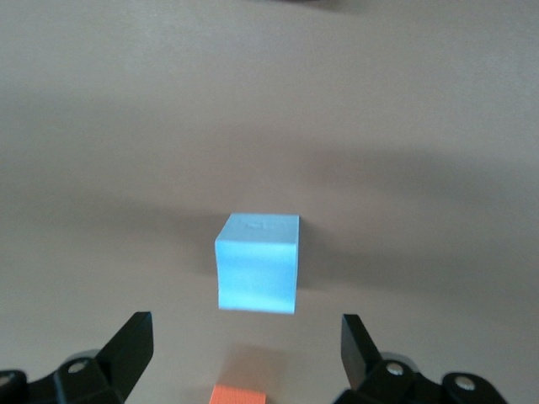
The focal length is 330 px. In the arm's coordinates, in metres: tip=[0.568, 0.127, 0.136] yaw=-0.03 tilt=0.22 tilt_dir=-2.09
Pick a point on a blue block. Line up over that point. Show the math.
Blue block: at (258, 263)
Where the gripper would land: (266, 251)
Error right in the image ≈ -0.007 m
Error up in the image ≈ -0.010 m
Image right, in the arm's axes = (cos(yaw), sin(yaw)) = (cos(-0.03), sin(-0.03)) = (1.000, -0.030)
Image up, in the arm's axes = (-sin(yaw), cos(yaw)) = (0.030, 1.000)
Move = error right × image right + error up × image up = -0.007 × (1.000, -0.030) + (-0.010) × (0.030, 1.000) = (-0.007, -0.010) m
Goal = tip + move = (0.568, 0.127) + (-0.007, -0.010) = (0.561, 0.117) m
Length of the move = √((-0.007)² + (-0.010)²) = 0.012 m
Already lined up (within 0.02 m)? 0.012 < 0.02, so yes
